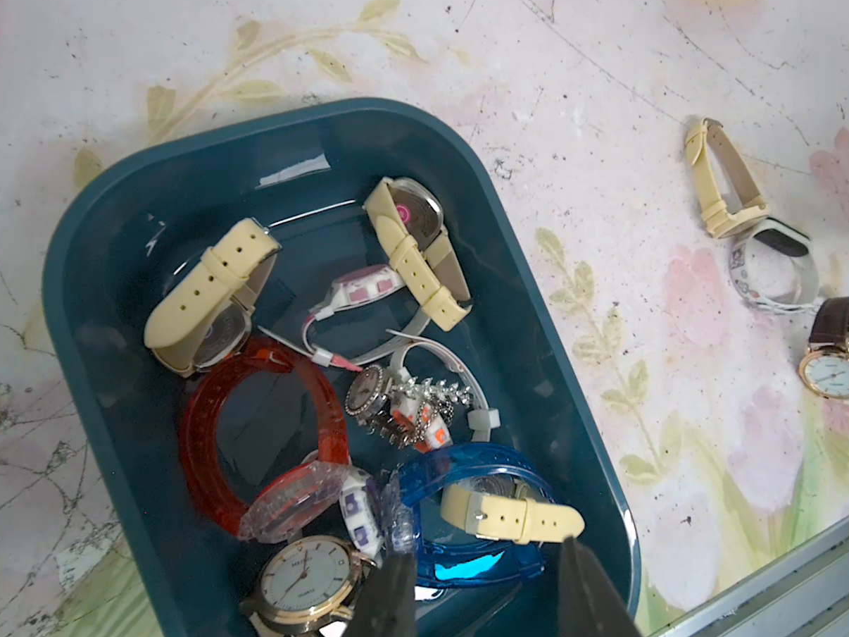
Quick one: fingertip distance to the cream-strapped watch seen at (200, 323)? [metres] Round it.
The fingertips are 0.14 m from the cream-strapped watch seen at (200, 323).

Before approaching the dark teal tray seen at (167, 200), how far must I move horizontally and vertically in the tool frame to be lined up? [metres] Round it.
The in-plane displacement from the gripper axis to the dark teal tray seen at (167, 200) amounts to 0.13 m to the left and 0.04 m up.

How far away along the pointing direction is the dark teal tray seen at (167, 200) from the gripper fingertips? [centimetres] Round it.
That'd be 12 cm.

